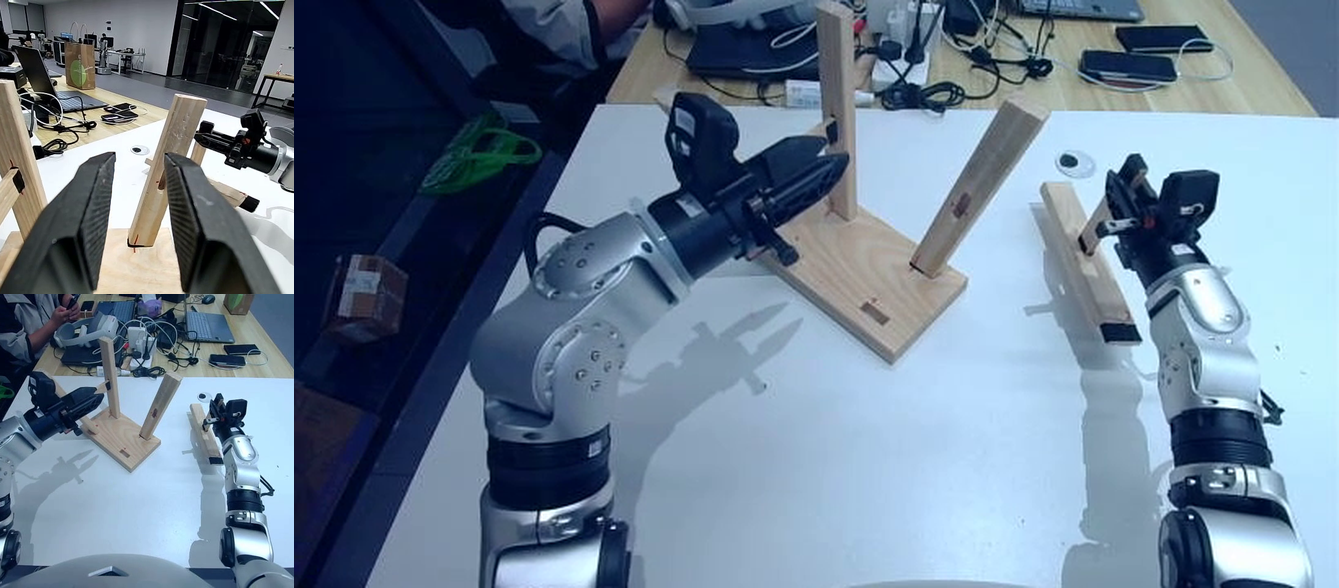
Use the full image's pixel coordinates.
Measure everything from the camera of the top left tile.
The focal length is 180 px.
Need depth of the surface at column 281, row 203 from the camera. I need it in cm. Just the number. 43.0
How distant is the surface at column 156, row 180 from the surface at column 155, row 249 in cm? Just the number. 10.6
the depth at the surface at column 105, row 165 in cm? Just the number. 8.0
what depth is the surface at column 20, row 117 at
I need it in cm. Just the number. 20.0
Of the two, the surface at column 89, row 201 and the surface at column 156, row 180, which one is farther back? surface at column 156, row 180
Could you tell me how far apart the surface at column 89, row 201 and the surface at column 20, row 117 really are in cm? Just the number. 19.0
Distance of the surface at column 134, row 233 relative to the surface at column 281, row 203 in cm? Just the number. 36.5
